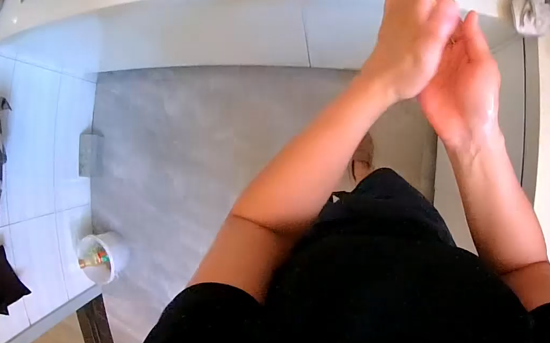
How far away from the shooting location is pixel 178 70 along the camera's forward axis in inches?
54.24

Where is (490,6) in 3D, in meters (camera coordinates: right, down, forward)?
(0.393, -0.327, 0.466)

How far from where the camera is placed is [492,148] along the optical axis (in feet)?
0.787

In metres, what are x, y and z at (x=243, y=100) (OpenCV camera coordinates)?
(-0.137, -0.287, 1.319)

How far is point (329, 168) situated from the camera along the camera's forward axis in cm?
31.9

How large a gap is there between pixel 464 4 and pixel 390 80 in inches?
16.64

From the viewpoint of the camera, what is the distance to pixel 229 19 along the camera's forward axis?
3.782 feet

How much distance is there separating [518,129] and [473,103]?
0.477 meters

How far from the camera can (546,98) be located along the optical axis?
459 mm

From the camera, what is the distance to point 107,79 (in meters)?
1.478

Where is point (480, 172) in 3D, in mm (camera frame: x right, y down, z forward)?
(184, 1, 254)

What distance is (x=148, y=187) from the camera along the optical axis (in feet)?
4.723

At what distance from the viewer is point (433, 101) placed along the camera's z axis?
0.264 metres

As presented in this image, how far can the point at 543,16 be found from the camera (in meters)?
0.410

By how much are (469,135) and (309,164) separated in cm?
15.3
